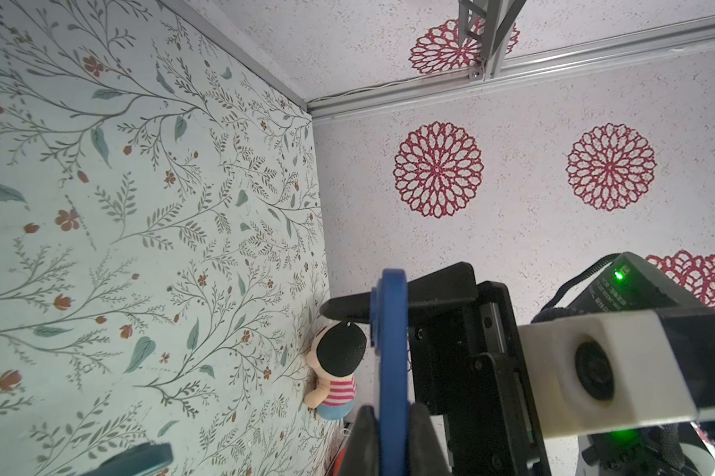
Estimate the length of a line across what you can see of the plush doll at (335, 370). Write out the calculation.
Real size ≈ 8.5 cm
Opposite edges: (307, 365), (352, 374)
Apparent size = sqrt((352 - 307)^2 + (374 - 365)^2) = 46 px
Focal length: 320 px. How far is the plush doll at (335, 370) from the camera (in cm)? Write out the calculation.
Depth = focal length * real size / apparent size = 320 * 8.5 / 46 = 59.1 cm
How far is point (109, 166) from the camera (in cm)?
28.7
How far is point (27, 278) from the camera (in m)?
0.22
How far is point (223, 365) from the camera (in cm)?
40.0
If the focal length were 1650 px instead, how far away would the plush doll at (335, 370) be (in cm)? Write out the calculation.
Depth = focal length * real size / apparent size = 1650 * 8.5 / 46 = 304.9 cm
